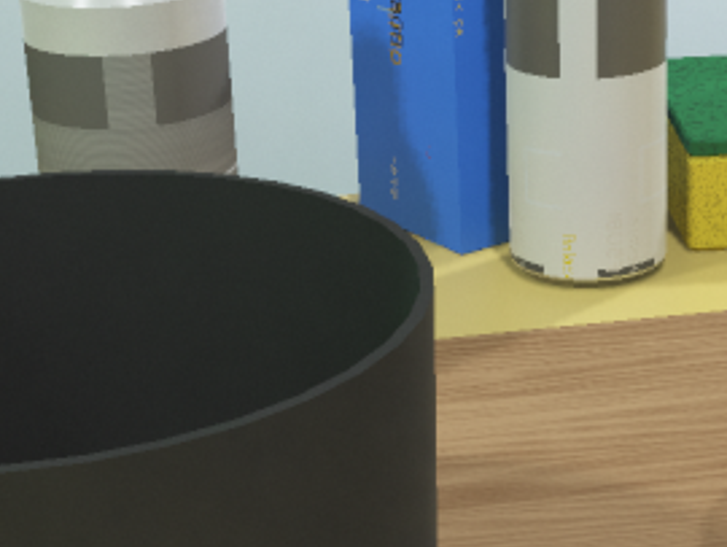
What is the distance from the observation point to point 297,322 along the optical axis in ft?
1.661

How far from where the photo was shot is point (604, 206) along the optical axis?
671mm

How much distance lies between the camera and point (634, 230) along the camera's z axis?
0.678 m

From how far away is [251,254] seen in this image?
0.508 m

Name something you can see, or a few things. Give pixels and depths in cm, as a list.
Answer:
- bottle (125,22): 63.8 cm
- can (585,68): 65.5 cm

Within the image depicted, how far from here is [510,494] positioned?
548 millimetres

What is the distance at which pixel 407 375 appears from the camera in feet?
1.343
